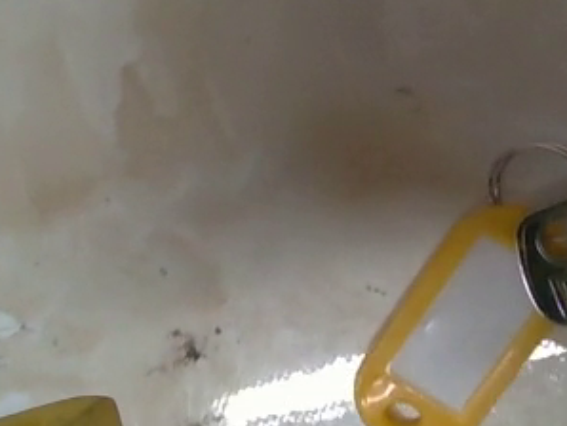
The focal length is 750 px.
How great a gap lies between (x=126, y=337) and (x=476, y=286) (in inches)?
2.66

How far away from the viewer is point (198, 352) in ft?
0.468

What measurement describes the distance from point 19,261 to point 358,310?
2.64 inches

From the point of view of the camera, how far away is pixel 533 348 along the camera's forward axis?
117 mm

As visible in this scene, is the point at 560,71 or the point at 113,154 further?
the point at 113,154

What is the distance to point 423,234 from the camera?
120mm

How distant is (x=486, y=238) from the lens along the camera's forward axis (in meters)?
0.115

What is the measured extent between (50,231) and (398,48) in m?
0.075

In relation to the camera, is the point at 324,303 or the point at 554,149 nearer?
the point at 554,149

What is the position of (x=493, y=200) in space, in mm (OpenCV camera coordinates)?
(33, -2, 113)

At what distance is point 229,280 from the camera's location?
0.136m

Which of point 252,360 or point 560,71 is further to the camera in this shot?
point 252,360

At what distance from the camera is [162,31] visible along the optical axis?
0.417 feet

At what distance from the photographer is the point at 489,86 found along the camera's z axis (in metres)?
0.109

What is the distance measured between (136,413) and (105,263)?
3.0 centimetres

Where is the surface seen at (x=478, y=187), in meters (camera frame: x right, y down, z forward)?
(0.030, -0.004, 0.114)

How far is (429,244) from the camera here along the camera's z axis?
120 millimetres

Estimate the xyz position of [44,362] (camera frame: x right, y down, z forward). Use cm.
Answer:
(-4.5, 2.9, 15.7)

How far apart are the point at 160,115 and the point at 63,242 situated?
3.3 centimetres

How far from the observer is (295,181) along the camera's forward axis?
126mm

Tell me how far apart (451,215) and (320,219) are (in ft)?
0.073
